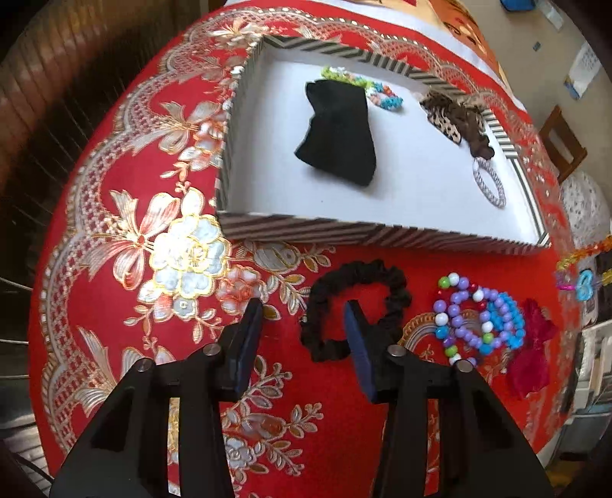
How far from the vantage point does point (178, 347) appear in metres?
0.113

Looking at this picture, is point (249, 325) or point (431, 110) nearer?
point (249, 325)

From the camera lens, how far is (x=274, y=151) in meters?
0.157

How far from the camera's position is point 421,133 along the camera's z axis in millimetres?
199

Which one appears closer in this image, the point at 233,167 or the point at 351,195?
the point at 233,167

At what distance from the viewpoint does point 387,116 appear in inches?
7.72

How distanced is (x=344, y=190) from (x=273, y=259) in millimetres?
68

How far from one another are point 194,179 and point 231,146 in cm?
3.9

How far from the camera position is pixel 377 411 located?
0.388ft

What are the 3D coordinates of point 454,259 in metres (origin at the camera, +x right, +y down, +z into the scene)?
(0.121, 0.007, 0.160)

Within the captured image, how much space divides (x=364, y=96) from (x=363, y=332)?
0.181 metres

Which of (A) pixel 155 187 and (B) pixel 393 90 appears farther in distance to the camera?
(B) pixel 393 90

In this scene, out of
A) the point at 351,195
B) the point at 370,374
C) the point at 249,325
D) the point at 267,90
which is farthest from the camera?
the point at 267,90

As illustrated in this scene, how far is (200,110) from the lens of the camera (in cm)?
16.6

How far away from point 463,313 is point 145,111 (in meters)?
0.327

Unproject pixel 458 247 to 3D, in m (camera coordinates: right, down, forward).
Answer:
(0.112, -0.003, 0.144)

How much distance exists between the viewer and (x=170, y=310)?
118 mm

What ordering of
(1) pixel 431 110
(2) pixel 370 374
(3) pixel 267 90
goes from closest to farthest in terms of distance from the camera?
(2) pixel 370 374
(3) pixel 267 90
(1) pixel 431 110

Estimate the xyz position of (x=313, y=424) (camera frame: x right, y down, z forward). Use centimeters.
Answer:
(0.6, 10.1, 11.1)

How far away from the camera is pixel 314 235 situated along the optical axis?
124mm

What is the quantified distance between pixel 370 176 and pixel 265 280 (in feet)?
0.313

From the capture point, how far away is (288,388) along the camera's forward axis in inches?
4.58

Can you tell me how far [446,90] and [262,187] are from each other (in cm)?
28.3
